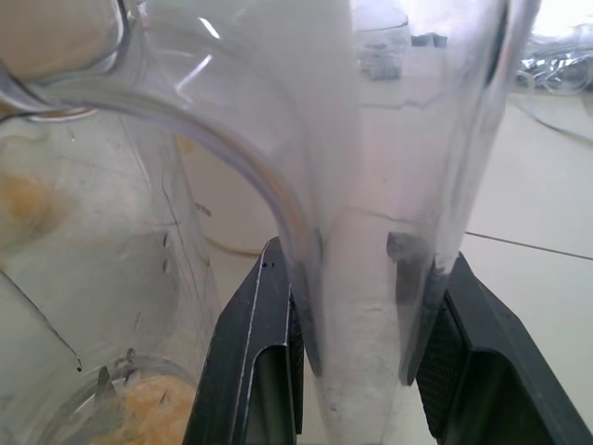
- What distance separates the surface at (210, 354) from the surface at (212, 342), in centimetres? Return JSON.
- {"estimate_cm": 0.2}
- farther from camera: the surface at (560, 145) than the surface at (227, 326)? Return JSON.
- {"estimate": true}
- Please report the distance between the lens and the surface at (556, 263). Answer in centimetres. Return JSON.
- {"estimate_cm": 23.3}
